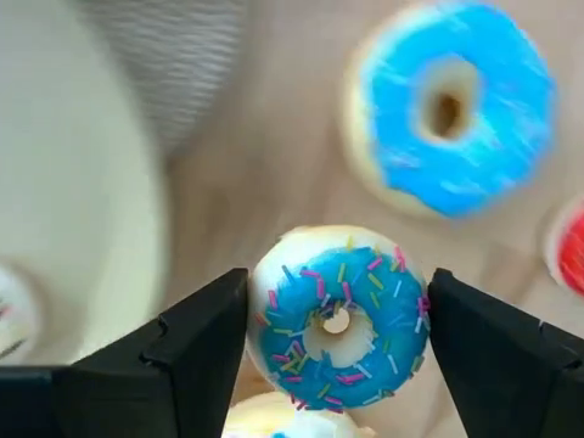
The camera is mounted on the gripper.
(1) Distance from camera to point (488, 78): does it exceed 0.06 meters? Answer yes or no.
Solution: Yes
